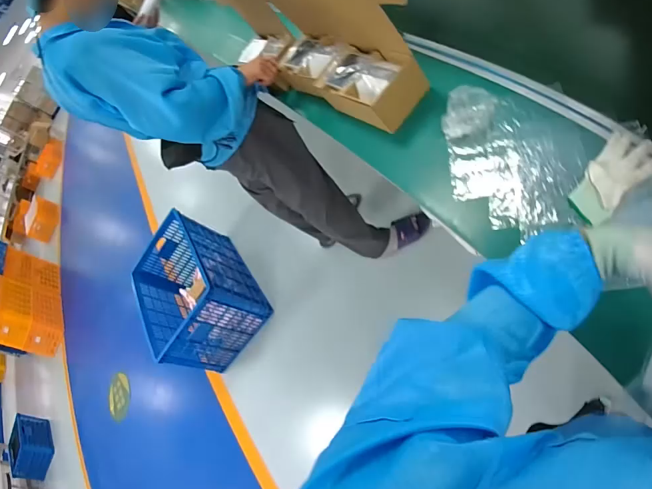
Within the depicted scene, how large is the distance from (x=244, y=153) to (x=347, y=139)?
33.3cm

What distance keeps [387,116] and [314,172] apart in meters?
0.558

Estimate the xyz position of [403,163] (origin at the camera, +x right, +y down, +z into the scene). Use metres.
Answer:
(0.162, -0.170, 0.837)

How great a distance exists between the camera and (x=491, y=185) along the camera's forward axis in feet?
2.229

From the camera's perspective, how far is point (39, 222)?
6.727 meters

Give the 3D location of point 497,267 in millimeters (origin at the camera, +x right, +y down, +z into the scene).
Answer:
(159, 20, 357)

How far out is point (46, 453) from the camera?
13.397ft

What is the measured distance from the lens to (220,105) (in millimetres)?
951

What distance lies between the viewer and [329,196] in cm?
144.4

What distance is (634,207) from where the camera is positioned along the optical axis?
0.506m

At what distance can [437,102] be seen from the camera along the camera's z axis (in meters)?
0.818

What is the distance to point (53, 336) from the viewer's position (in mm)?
4499

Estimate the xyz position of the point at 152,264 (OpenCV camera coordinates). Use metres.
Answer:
(-1.087, 0.117, 2.416)

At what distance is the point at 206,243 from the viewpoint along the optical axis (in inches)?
86.45
